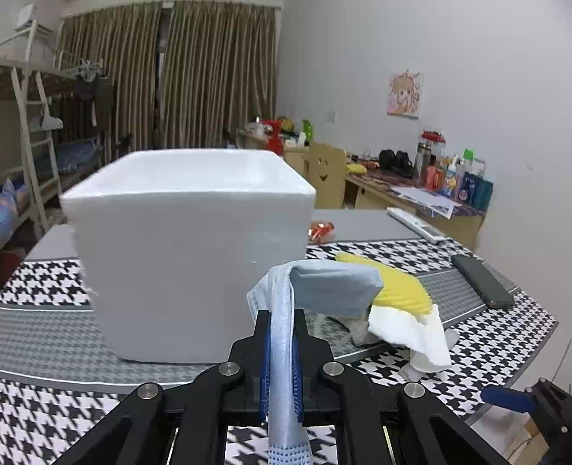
Depth of pixel (124, 65) from the viewer? No need to be exact.
=> About 2.6 meters
How far off is pixel (253, 99) from whoever took this picture? No need to be exact.
=> About 3.5 meters
From the camera, how far is pixel (188, 31)? No need to be exact.
=> About 2.7 meters
Say how far pixel (253, 99) is from pixel (407, 143). No need to be exact.
=> About 2.8 meters
Estimate how far from the lens pixel (281, 75) is. No need to be exact.
=> About 3.3 meters
Out of pixel (407, 143) and pixel (79, 208), which one is the farther away?
=> Pixel (407, 143)
How far do you reckon pixel (188, 31) is from pixel (79, 208)? No need to be exact.
=> About 4.0 meters
For this image, is pixel (281, 222) less than 0.1 meters away from the camera?
=> No
